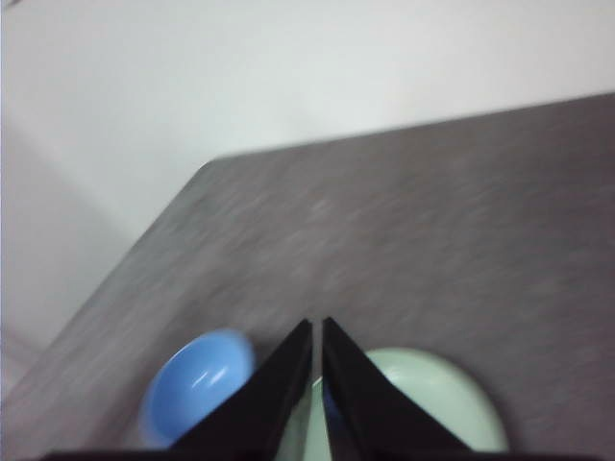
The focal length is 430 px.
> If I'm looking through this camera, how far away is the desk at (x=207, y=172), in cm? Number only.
102.2
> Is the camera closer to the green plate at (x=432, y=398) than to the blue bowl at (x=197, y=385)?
Yes.
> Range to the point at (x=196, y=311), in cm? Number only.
65.7
